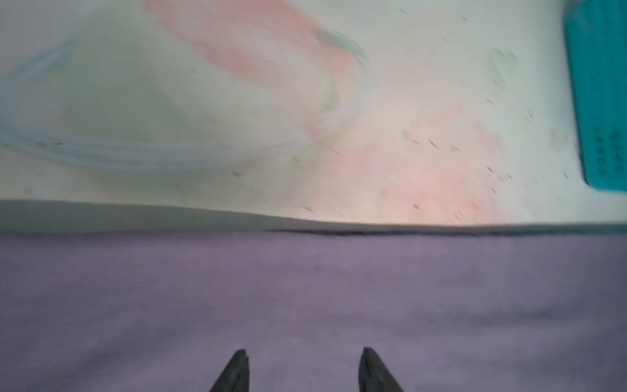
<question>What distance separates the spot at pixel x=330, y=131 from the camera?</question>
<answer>8.6 in</answer>
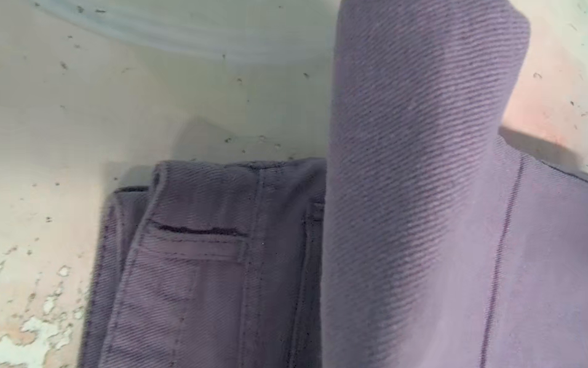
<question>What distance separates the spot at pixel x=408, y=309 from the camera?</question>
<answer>3.4 in</answer>
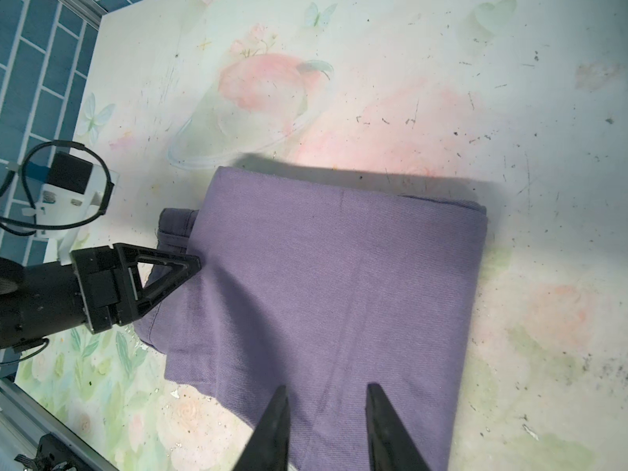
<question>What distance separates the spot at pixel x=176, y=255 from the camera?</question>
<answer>10.9 in</answer>
